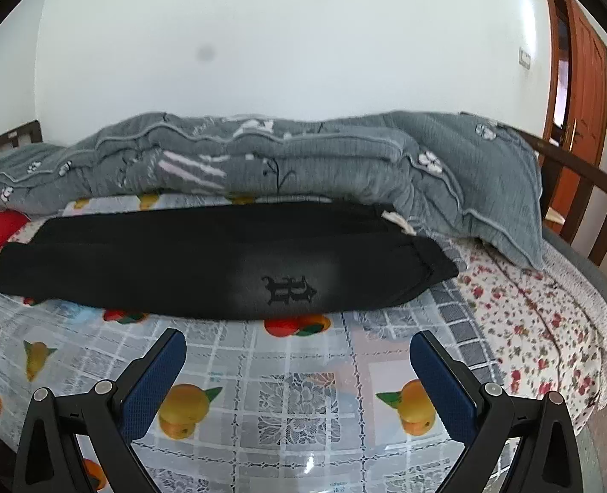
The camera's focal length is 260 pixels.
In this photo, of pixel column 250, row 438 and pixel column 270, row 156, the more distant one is pixel column 270, row 156.
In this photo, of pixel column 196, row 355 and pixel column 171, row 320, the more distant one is pixel column 171, row 320.
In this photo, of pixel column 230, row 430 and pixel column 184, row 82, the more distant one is pixel column 184, row 82.
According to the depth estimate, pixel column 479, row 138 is 526 millimetres from the camera.
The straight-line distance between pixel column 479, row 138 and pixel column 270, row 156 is 531 millimetres.
